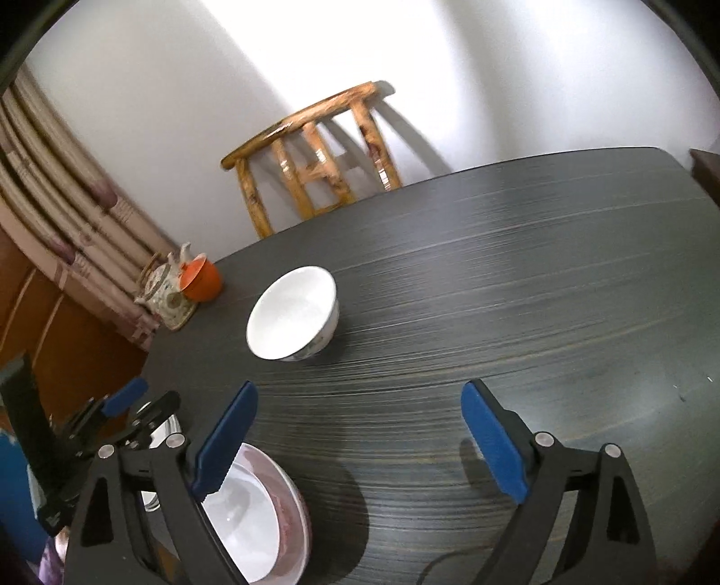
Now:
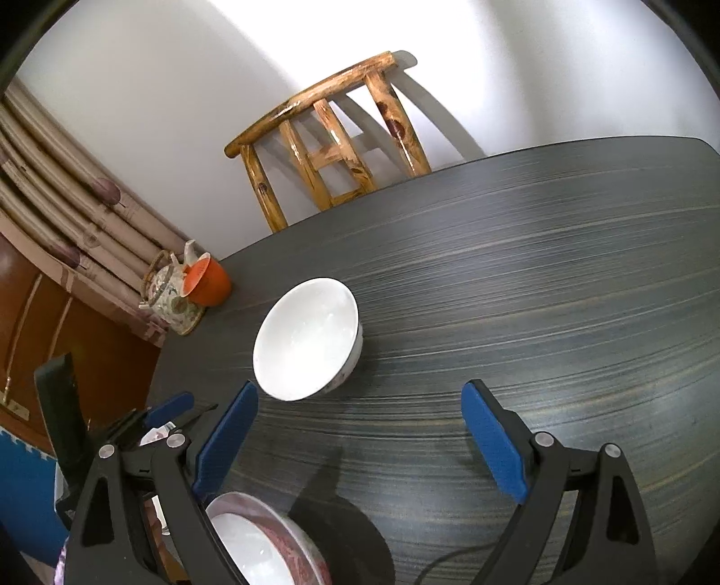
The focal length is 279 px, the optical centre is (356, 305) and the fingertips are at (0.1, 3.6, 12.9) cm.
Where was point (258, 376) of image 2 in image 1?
[249, 344]
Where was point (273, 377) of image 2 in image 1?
[261, 347]
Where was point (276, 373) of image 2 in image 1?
[263, 343]
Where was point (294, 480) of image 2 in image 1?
[276, 439]
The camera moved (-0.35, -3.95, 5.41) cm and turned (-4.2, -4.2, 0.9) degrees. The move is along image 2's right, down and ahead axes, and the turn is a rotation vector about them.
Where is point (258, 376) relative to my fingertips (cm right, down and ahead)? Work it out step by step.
Match in image 1: (249, 344)
Lens distortion: small
Corrected for the turn = (249, 344) rotated by (4.2, 4.2, -0.9) degrees = (273, 324)
Shift in y = 324 − 376 = -52 px
Pixels from centre = 324 − 305 = 19 px
Depth = (focal length × move down − pixels from centre × move ahead) / shift = (279 × (-3.95) − 19 × 5.41) / (-52) = (-1102.05 − 102.79) / (-52) = -1204.84 / (-52) = 23.2 cm
Right of the camera ≈ -8.7 cm
Down from the camera ≈ 6.3 cm
From the fingertips = (right, down, depth) − fingertips = (-8.7, 6.3, 23.2) − (0.1, 3.6, 12.9) = (-8.8, 2.7, 10.3) cm
Between the fingers? no
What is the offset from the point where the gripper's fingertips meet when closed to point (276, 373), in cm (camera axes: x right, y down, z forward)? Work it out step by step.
Match in image 1: (263, 343)
Lens distortion: small
Corrected for the turn = (263, 343) rotated by (4.2, 4.2, -0.9) degrees = (286, 323)
Shift in y = 323 − 373 = -50 px
Pixels from centre = 323 − 305 = 18 px
Depth = (focal length × move down − pixels from centre × move ahead) / shift = (279 × (-3.95) − 18 × 5.41) / (-50) = (-1102.05 − 97.38) / (-50) = -1199.43 / (-50) = 24.0 cm
Right of the camera ≈ -7.3 cm
Down from the camera ≈ 6.2 cm
From the fingertips = (right, down, depth) − fingertips = (-7.3, 6.2, 24.0) − (0.1, 3.6, 12.9) = (-7.4, 2.6, 11.1) cm
Between the fingers? no
